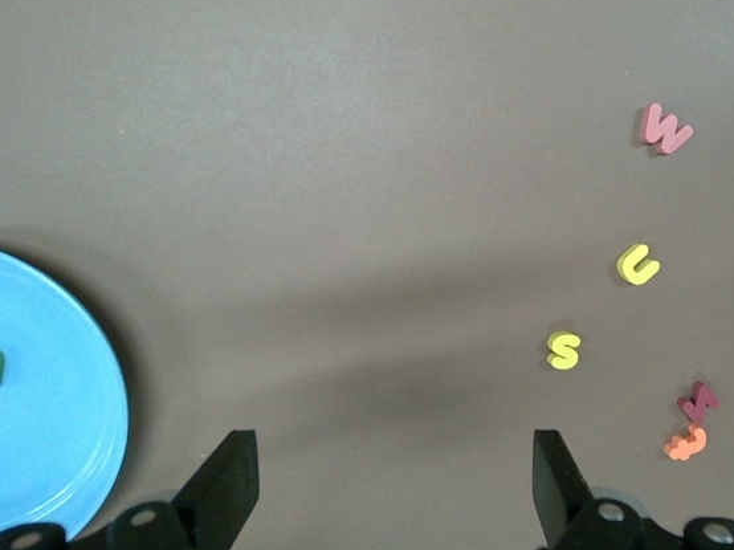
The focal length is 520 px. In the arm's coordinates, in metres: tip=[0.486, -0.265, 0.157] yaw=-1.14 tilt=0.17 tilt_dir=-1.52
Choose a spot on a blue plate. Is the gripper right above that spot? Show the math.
Blue plate: pixel (62, 391)
Where the gripper would land: (371, 311)
Gap right in the picture ~ -0.179 m
Gap up in the picture ~ -0.033 m
Picture right, in the arm's axes = (cos(yaw), sin(yaw)) = (cos(-1.14), sin(-1.14)) = (0.418, -0.909)
Picture up, in the arm's axes = (-sin(yaw), cos(yaw)) = (0.909, 0.418)
Move = gap right * picture right + gap up * picture up = -0.179 * (0.418, -0.909) + (-0.033) * (0.909, 0.418) = (-0.105, 0.149) m
Target = tip + move = (0.486, -0.265) + (-0.105, 0.149) = (0.381, -0.116) m
Distance to move = sqrt((-0.105)**2 + 0.149**2) = 0.182 m
Lined up (within 0.02 m)? 0.182 >= 0.02, so no
